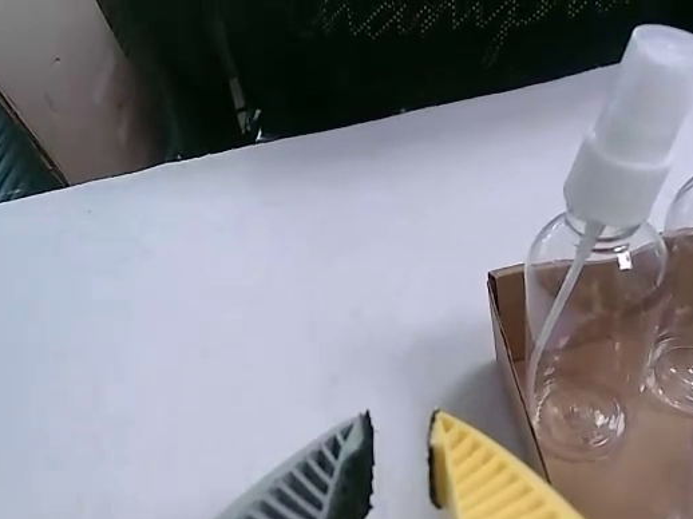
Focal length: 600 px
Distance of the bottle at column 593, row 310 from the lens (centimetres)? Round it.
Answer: 17 centimetres
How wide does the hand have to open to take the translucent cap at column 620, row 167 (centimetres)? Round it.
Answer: 2 centimetres
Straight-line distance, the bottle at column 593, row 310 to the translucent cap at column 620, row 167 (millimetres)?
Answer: 41 millimetres
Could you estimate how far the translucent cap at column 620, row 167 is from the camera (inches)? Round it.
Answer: 6 inches
